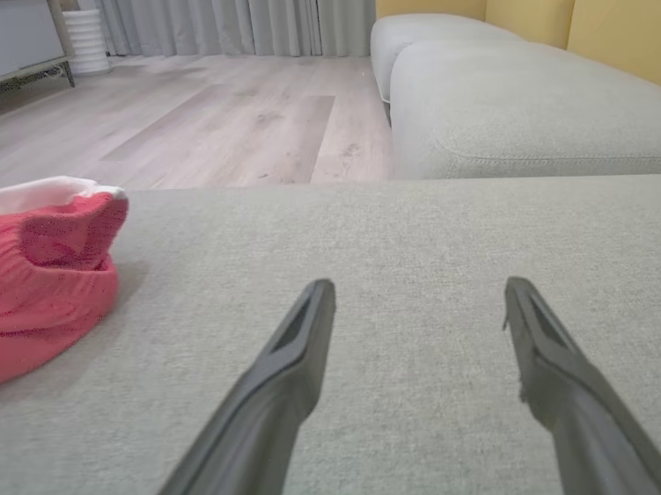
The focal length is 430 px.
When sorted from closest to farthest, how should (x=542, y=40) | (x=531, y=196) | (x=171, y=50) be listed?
(x=531, y=196)
(x=542, y=40)
(x=171, y=50)

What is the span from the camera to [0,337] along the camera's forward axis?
0.699 feet

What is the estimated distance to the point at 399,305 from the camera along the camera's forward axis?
0.223m

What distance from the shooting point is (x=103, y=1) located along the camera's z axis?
11.407 feet

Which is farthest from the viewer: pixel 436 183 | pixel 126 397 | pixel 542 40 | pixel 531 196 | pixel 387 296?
pixel 542 40

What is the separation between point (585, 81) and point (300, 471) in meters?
0.862

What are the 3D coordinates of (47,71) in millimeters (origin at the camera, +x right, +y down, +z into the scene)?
(-1685, -1065, 2936)

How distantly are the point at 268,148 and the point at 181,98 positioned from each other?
0.950 m

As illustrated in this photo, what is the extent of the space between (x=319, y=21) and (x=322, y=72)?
0.807 m

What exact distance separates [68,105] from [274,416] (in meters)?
2.681

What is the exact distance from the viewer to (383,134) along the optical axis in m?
1.695

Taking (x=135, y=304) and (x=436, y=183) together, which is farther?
(x=436, y=183)

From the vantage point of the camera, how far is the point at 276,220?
1.084 feet

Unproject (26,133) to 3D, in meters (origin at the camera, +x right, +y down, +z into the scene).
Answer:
(-1.192, -0.455, 1.945)

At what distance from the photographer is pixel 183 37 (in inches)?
139.83

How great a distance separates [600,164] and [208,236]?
1.650 ft

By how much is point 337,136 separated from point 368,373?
1582 mm

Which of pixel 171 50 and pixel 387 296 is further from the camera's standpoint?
pixel 171 50

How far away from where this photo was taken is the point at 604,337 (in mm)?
183

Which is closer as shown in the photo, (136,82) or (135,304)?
(135,304)

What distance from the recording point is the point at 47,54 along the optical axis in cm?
250.3

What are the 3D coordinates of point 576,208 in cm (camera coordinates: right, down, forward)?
(18.7, -3.0, 30.0)

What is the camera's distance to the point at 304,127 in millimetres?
1833
